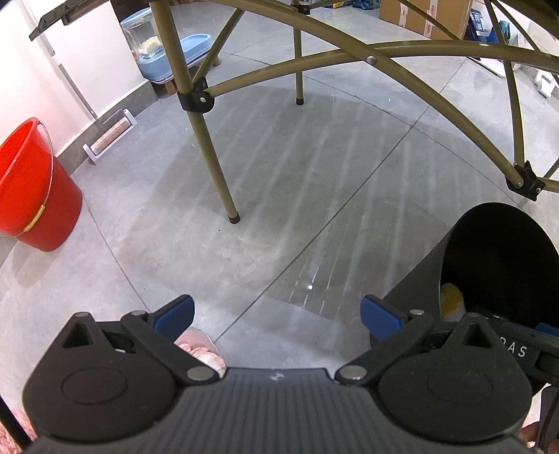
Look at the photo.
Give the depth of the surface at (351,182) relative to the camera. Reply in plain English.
Somewhere near 57.5 cm.
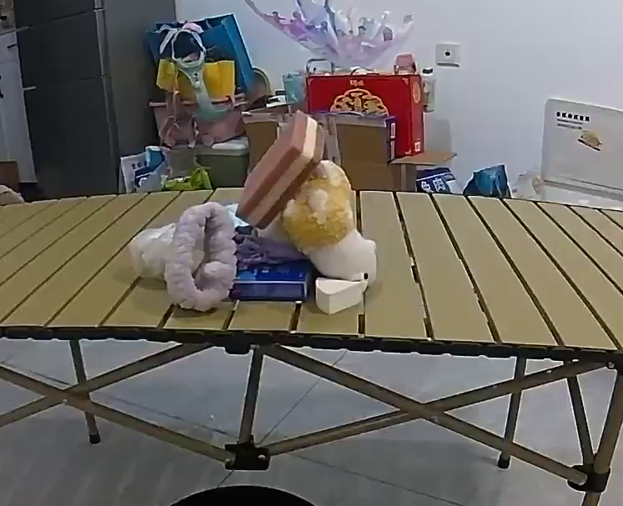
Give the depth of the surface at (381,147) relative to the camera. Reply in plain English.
Somewhere near 197.2 cm.
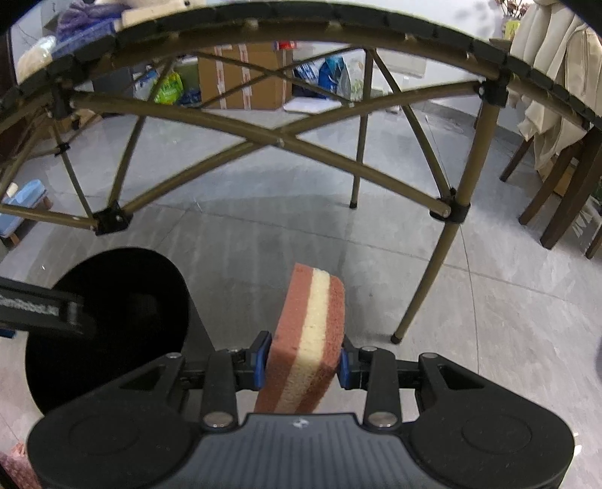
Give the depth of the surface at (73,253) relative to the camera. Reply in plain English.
Somewhere near 65.8 cm.
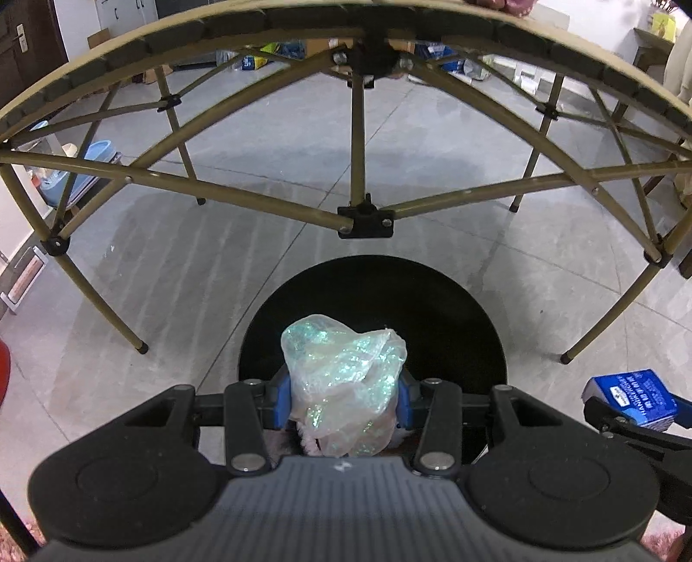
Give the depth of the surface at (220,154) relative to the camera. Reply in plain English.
Somewhere near 93.6 cm.
